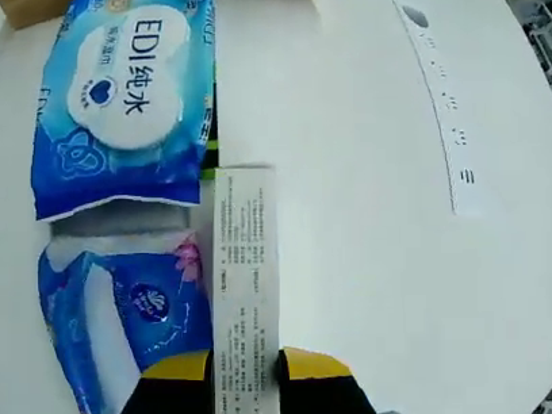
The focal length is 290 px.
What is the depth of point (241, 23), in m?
0.197
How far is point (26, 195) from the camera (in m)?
0.161
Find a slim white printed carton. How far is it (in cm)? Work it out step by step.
Location: (245, 292)
Edges: (213, 296), (278, 296)
Apparent size = 278 − 213 = 65 px
Real size ≈ 2.7 cm
Depth = focal length × real size / apparent size = 290 × 2.7 / 65 = 12.0 cm
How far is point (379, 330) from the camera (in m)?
0.198
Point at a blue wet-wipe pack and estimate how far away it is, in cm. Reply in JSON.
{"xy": [127, 89], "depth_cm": 14.1}
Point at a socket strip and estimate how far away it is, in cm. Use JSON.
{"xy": [439, 96], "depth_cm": 22.8}
